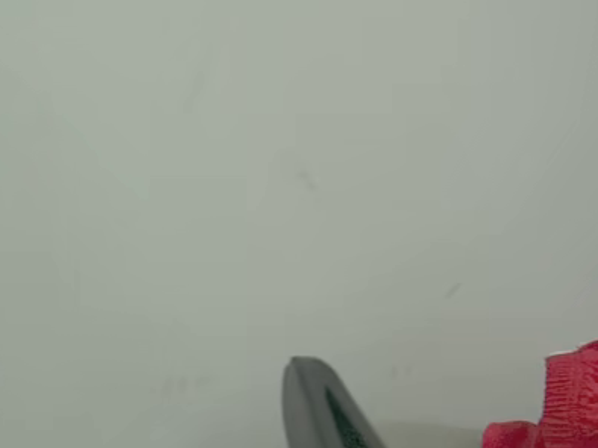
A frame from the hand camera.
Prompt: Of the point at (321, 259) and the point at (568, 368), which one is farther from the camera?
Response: The point at (321, 259) is farther.

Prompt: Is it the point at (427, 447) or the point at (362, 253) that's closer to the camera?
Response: The nearer one is the point at (427, 447).

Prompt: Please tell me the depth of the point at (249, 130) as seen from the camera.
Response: 65.0 centimetres or so.

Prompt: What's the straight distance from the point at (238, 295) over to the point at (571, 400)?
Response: The distance is about 36.8 centimetres.

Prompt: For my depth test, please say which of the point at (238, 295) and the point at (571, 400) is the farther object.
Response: The more distant is the point at (238, 295).

